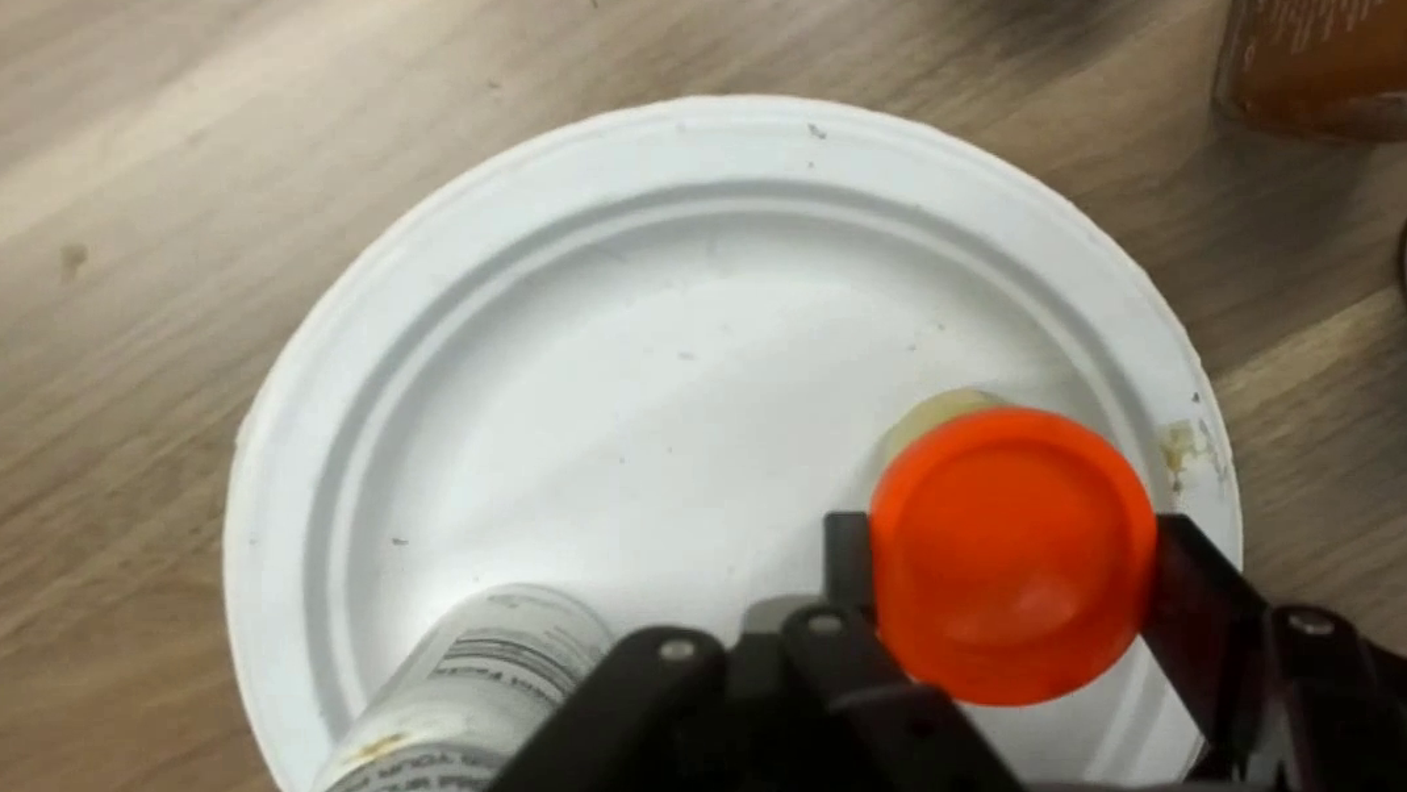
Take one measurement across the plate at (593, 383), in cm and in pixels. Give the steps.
Actual size ≈ 19.3 cm
Edge pixels: (227, 524), (1145, 277)
Apparent size = sqrt((1145 - 227)^2 + (524 - 277)^2) = 951 px
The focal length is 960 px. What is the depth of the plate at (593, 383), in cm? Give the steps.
Depth = focal length * actual size / apparent size = 960 * 19.3 / 951 = 19.5 cm
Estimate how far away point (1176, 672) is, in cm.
15.2
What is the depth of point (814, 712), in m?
0.109
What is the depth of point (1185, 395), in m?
0.205
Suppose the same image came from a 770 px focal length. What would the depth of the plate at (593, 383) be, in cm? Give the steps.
Depth = focal length * actual size / apparent size = 770 * 19.3 / 951 = 15.6 cm
